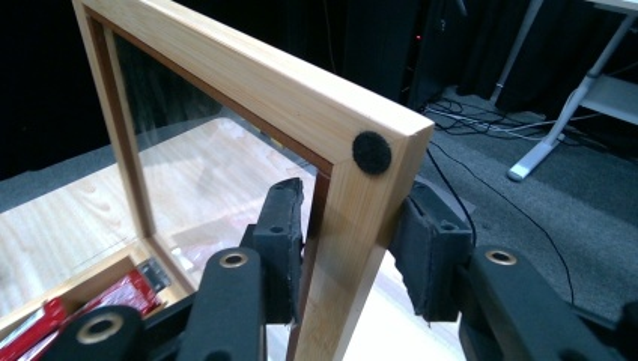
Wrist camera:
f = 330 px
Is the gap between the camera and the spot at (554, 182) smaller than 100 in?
Yes.

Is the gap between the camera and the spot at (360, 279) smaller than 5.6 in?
Yes.

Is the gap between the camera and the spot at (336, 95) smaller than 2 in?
No.

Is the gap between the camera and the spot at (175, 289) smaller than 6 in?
No.

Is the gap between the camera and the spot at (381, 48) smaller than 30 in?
No.

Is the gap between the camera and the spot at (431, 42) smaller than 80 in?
Yes.

